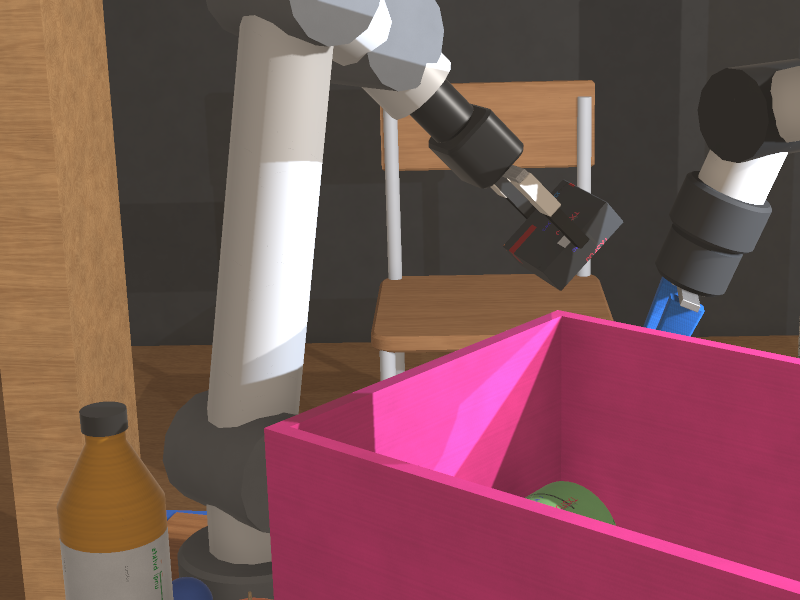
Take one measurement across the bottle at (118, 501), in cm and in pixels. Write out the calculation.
True size ≈ 6.7 cm
Edges: (57, 507), (164, 498)
Apparent size = √((164 − 57)² + (507 − 498)²) = 107 px
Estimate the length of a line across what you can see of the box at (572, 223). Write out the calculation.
True size ≈ 8.8 cm
Edges: (530, 270), (596, 197)
Apparent size = √((596 − 530)² + (270 − 197)²) = 98 px
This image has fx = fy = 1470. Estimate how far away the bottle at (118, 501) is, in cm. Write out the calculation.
Depth = focal length × true size ÷ apparent size = 1470 × 6.7 ÷ 107 = 92.0 cm
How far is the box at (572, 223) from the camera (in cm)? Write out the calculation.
Depth = focal length × true size ÷ apparent size = 1470 × 8.8 ÷ 98 = 132.0 cm
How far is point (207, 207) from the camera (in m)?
4.009
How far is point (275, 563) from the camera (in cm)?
89.2
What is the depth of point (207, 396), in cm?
113.5
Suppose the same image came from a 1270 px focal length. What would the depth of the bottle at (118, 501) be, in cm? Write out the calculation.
Depth = focal length × true size ÷ apparent size = 1270 × 6.7 ÷ 107 = 79.5 cm
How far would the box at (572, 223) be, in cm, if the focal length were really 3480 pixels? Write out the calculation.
Depth = focal length × true size ÷ apparent size = 3480 × 8.8 ÷ 98 = 312.5 cm
